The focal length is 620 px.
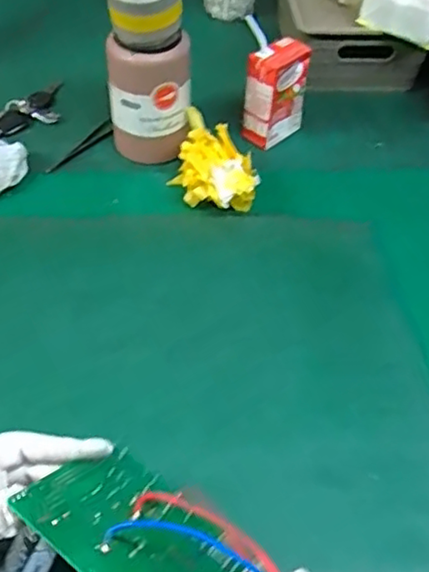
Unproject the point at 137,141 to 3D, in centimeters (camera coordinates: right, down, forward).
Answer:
(-9.0, -16.9, 72.7)

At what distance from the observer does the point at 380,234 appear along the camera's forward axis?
2.157 ft

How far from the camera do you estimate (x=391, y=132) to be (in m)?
0.789

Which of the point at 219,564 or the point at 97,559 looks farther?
the point at 219,564

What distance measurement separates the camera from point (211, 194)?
0.660 meters

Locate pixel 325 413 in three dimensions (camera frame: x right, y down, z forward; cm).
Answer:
(9.2, 10.6, 52.3)

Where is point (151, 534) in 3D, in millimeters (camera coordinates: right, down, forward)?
(-38, 149, 369)

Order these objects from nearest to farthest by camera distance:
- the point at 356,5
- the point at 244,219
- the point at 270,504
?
the point at 270,504
the point at 244,219
the point at 356,5

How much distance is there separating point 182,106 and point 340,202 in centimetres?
20.4

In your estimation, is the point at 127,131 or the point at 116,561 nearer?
the point at 116,561

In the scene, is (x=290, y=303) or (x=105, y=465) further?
(x=290, y=303)

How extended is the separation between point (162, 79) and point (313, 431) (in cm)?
39.0

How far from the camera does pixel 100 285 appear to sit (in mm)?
603

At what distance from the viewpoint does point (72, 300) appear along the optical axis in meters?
0.588

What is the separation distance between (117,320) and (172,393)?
91 mm

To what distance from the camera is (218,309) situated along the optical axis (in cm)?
59.7

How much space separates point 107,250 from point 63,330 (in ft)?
0.359

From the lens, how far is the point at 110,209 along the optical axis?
68.1 centimetres

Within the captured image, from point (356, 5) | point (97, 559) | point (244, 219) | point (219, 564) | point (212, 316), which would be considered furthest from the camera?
point (356, 5)

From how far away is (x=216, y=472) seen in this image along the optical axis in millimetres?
489

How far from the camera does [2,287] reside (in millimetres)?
588

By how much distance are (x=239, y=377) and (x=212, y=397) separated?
0.031 m

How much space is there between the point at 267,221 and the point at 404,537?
1.122ft
